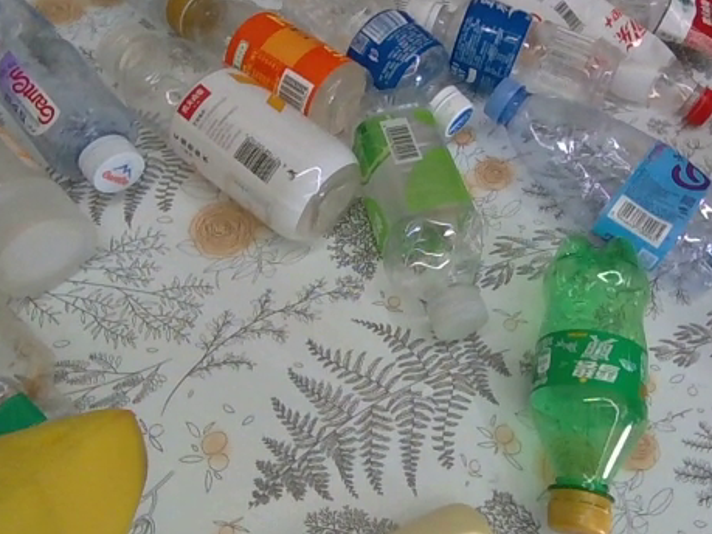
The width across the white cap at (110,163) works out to 32 millimeters.
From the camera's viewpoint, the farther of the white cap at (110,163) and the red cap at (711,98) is the red cap.
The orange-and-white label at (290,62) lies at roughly 385 millimeters from the camera.
